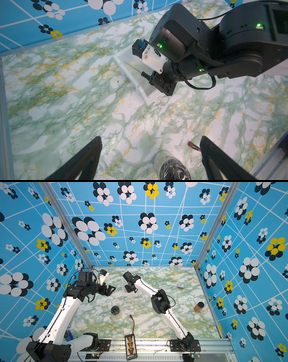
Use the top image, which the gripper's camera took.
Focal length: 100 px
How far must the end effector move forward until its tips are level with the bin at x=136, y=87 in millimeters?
~198 millimeters.
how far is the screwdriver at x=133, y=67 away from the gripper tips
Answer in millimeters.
~325 millimeters.
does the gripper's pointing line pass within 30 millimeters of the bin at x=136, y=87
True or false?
False.
